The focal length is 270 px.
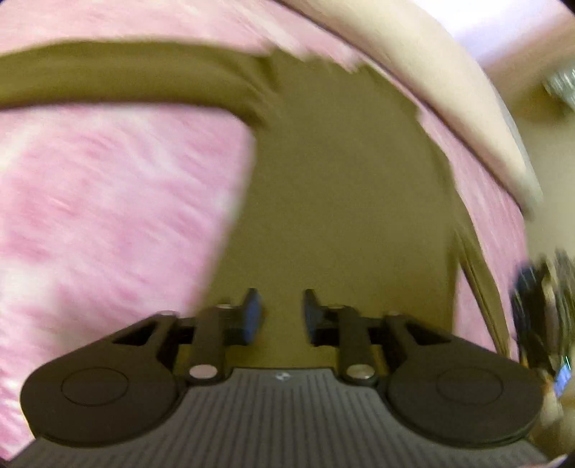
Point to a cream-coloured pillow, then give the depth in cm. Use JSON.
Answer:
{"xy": [448, 94], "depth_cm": 48.5}

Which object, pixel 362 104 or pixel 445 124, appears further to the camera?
pixel 445 124

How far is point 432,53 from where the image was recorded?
1.465 ft

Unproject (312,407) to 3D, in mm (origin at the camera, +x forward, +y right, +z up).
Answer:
(50, 7, -40)

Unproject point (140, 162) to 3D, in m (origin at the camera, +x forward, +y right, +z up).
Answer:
(0.190, -0.113, 0.054)

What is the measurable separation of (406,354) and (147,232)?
0.585ft

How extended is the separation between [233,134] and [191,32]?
169 millimetres

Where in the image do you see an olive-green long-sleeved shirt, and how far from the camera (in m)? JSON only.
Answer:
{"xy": [341, 201], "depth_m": 0.274}

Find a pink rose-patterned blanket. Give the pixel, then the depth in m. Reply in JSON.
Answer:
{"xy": [107, 224], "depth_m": 0.165}

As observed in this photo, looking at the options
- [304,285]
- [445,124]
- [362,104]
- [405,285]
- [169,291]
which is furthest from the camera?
[445,124]

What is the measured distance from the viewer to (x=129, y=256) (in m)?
0.17

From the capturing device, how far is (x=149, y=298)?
16.6 cm

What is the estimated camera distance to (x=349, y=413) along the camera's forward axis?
0.156 feet

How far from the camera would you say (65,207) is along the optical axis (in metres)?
0.15

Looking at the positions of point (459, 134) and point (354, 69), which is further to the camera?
point (459, 134)

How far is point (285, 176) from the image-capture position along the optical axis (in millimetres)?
250

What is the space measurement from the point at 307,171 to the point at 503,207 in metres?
0.79

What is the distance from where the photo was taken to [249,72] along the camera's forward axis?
269 mm

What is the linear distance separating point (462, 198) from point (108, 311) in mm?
593

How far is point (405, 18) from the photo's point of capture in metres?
0.42
